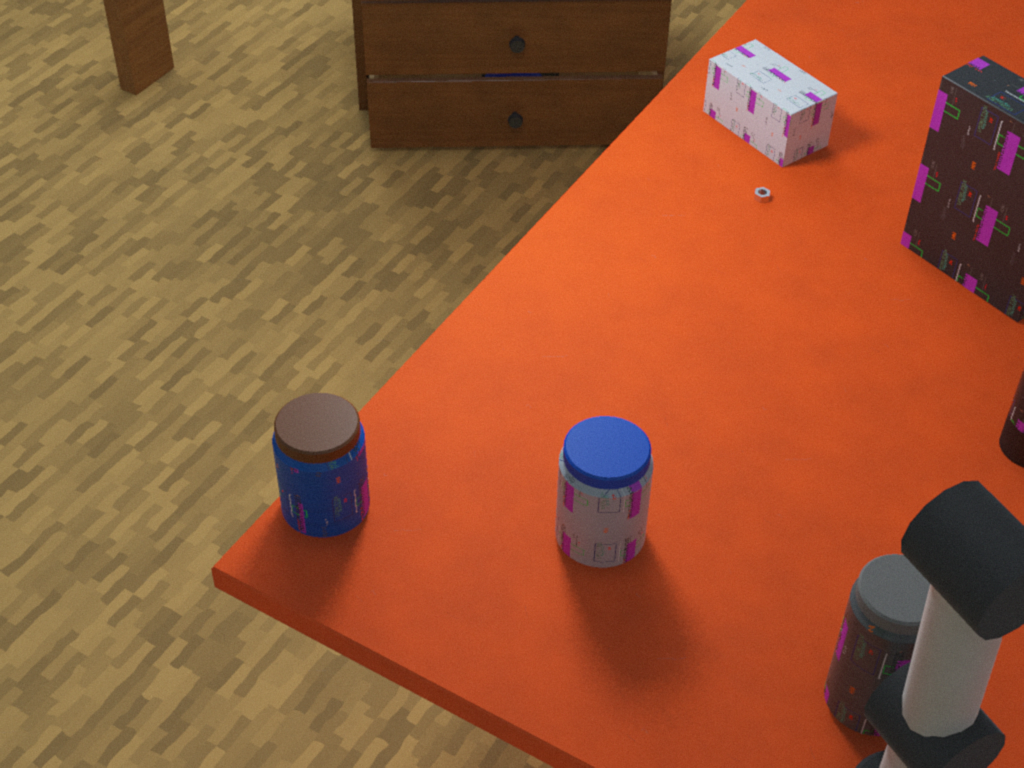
**Question:** Estimate how far from the lens the spot at (889, 638) is. Measure in feet. Answer in a sentence.
**Answer:** From where the picture was taken, the spot at (889, 638) is about 3.7 feet away.

**Question:** Is the box near (769, 102) in excess of 3 feet from the lens? Reply YES or NO.
**Answer:** YES

**Question:** What distance is the jar near (603, 491) from the camera at, in feet? Answer in a sentence.
**Answer:** From the viewpoint of this photo, the jar near (603, 491) is 4.1 feet away.

**Question:** The spot at (983, 317) nearer to the lens than the spot at (544, 660)? Reply YES or NO.
**Answer:** NO

**Question:** Looking at this photo, is the spot at (295, 142) or the spot at (503, 296) farther from where the picture was taken? Answer in a sentence.
**Answer:** Out of the spot at (295, 142) and the spot at (503, 296), the one further from the camera is the spot at (295, 142).

